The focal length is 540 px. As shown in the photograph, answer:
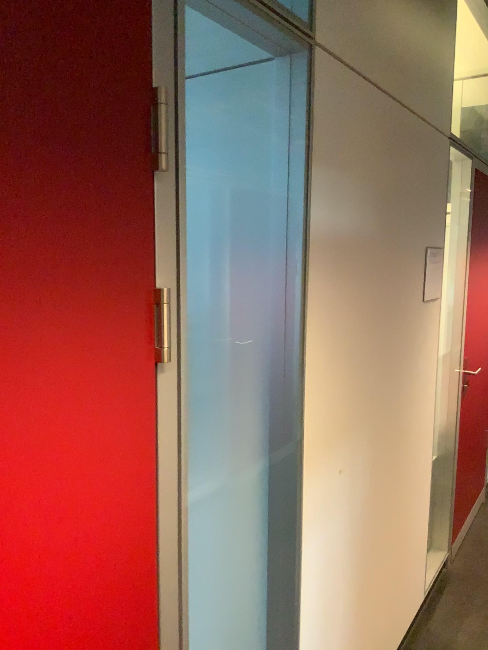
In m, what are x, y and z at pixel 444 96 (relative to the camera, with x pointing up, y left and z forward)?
(0.92, -0.84, 2.25)

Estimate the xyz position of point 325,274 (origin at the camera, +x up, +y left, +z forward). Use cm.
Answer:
(11, -21, 139)

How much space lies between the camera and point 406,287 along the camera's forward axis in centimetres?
198

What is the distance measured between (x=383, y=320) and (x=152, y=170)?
117cm

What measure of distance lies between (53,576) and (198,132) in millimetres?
1158

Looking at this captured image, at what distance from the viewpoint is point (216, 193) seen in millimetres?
1485

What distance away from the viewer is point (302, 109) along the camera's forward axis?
123cm

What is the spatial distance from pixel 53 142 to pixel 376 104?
118 cm

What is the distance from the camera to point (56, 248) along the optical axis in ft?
2.30

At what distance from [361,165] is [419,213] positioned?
2.00 ft

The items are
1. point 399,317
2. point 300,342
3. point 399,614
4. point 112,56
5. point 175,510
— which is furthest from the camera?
point 399,614

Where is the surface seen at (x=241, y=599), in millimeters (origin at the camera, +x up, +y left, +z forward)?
(-811, 4, 1556)

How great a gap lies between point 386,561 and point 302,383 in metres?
1.11

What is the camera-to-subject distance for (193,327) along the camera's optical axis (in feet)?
5.03

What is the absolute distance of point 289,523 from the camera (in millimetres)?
1363

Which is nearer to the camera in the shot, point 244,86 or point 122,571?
point 122,571

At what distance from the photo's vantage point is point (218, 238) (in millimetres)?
1493

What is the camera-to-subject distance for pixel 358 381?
164 centimetres

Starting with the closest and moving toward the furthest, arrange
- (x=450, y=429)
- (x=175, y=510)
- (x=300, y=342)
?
(x=175, y=510), (x=300, y=342), (x=450, y=429)

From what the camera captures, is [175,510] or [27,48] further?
[175,510]

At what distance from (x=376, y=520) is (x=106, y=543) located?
1318 millimetres

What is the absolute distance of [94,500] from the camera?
2.60 ft
